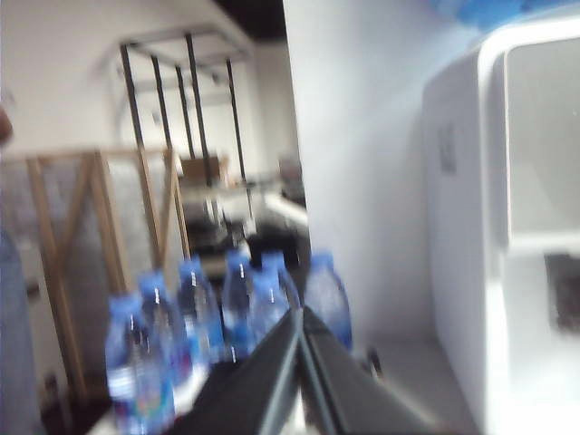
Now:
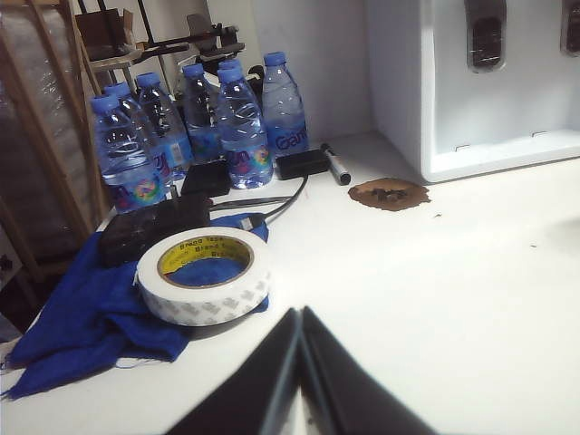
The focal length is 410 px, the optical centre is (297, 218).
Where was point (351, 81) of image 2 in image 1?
[408, 281]
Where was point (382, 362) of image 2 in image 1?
out of view
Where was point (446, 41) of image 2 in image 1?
[518, 292]
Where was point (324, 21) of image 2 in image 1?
[381, 220]
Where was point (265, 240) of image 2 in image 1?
out of view
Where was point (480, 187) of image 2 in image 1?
out of view
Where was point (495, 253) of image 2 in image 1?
out of view
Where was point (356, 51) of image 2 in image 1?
[415, 252]
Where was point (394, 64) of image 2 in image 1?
[455, 290]
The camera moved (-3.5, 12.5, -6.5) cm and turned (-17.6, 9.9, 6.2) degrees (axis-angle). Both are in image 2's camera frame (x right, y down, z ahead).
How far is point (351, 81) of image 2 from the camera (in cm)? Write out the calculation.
Same point in image 1: (408, 281)
Lens distortion: small
Without the rotation = (408, 281) rotated by (17.6, -9.9, -6.2) degrees = (334, 146)
Disparity in y = 146 - 81 = 65 px
Pixels from centre = 146 - 218 = -72 px
Depth = (focal length * move down - pixels from centre * move ahead) / disparity = (410 * 12.5 - (-72) * (-6.5)) / 65 = (5125 - 468) / 65 = 4657 / 65 = 71.6 cm
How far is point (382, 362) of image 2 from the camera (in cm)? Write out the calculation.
Same point in image 1: out of view, so can't triangulate
Estimated depth ~ 30.4 cm
